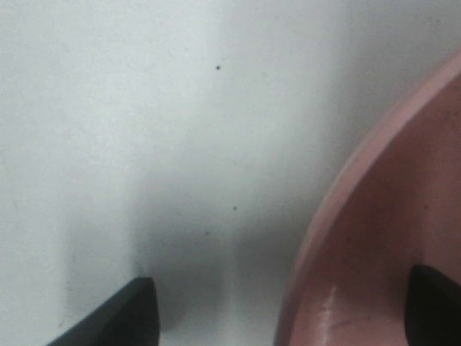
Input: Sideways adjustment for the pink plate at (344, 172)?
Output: right 1.7 centimetres
